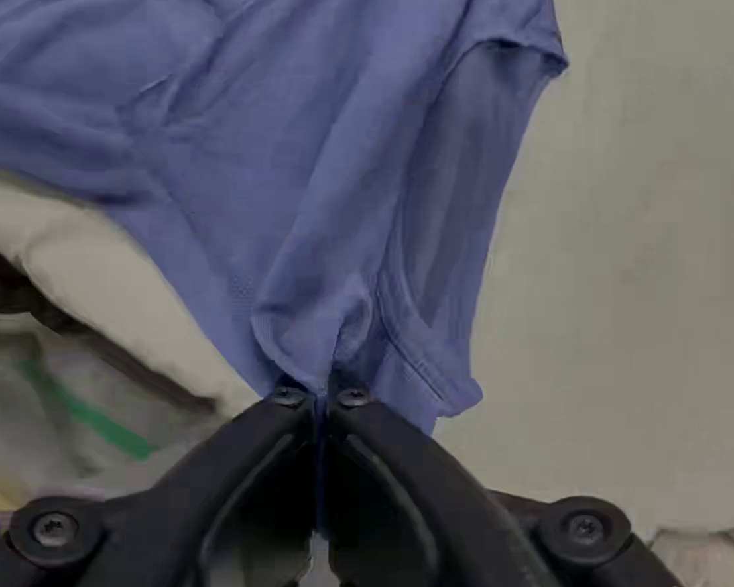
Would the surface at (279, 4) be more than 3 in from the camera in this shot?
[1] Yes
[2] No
[1] Yes
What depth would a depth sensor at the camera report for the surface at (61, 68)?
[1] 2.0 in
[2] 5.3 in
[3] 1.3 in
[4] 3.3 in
[2] 5.3 in
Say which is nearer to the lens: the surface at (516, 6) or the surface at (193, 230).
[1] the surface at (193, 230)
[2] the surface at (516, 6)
[1] the surface at (193, 230)
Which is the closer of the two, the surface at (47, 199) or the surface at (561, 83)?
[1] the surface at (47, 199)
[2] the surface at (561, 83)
[1] the surface at (47, 199)
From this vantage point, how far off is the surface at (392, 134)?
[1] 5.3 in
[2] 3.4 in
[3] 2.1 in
[1] 5.3 in
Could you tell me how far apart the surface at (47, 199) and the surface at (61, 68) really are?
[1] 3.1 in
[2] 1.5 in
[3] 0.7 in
[1] 3.1 in
